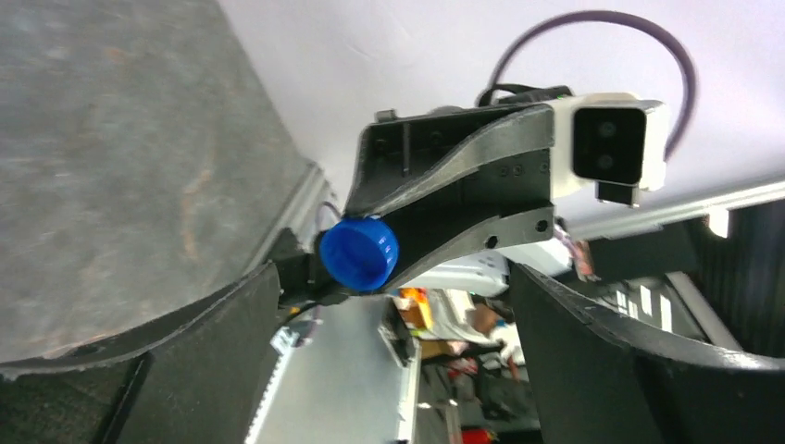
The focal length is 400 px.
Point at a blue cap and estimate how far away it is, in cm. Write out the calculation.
Position in the image: (358, 247)
Opposite edges: (359, 218), (359, 290)
Span in the image = 290 - 218 = 72 px
Actual span ~ 3.0 cm
Depth = focal length * actual span / span in the image = 400 * 3.0 / 72 = 16.7 cm
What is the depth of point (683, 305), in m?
3.743
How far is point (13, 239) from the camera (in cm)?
28.1
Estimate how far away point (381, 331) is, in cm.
86.0
